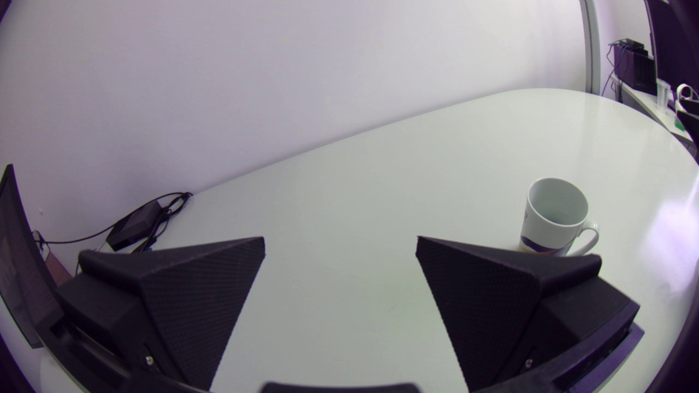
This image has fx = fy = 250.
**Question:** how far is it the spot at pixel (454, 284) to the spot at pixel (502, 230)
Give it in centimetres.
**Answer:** 29 cm

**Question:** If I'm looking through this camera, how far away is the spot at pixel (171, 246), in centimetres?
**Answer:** 50 cm

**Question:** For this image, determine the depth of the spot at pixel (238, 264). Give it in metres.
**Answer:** 0.08 m

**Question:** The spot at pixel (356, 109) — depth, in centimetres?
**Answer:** 69 cm

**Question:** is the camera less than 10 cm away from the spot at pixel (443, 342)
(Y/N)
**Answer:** N

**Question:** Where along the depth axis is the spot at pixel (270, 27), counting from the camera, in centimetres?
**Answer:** 54 cm

